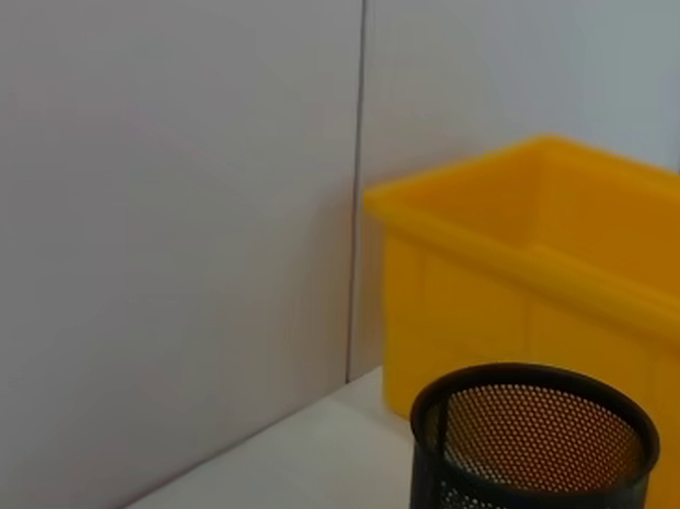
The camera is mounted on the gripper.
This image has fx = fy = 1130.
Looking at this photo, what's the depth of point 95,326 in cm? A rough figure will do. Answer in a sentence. Its depth is about 45 cm.
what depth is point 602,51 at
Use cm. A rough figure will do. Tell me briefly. Depth: 71 cm.
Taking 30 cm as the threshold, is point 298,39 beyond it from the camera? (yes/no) yes
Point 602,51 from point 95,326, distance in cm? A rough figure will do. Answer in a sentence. That's roughly 40 cm.
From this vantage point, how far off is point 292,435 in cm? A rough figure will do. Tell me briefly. 55 cm from the camera.
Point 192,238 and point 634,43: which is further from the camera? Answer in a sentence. Point 634,43 is more distant.
